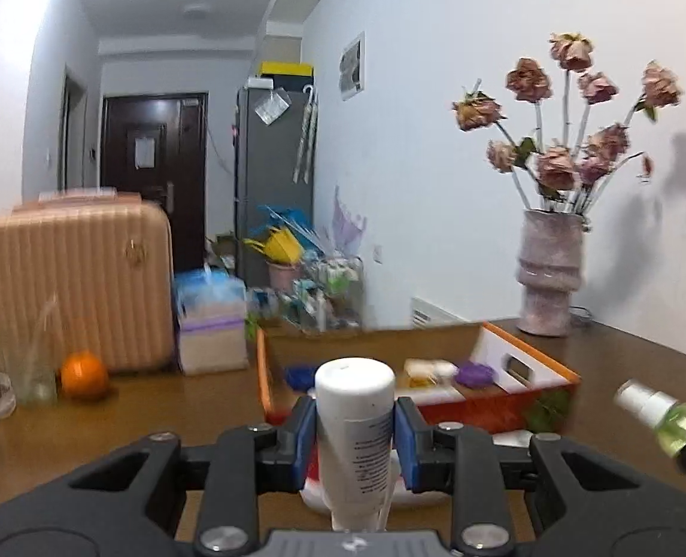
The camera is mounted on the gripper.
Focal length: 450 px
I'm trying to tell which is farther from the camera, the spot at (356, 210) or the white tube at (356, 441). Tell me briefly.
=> The spot at (356, 210) lies farther out.
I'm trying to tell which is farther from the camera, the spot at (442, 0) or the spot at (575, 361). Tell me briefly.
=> The spot at (442, 0) lies farther out.
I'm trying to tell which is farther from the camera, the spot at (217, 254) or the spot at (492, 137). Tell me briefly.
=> The spot at (217, 254) lies farther out.
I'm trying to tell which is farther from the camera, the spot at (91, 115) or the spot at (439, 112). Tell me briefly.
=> The spot at (91, 115) lies farther out.
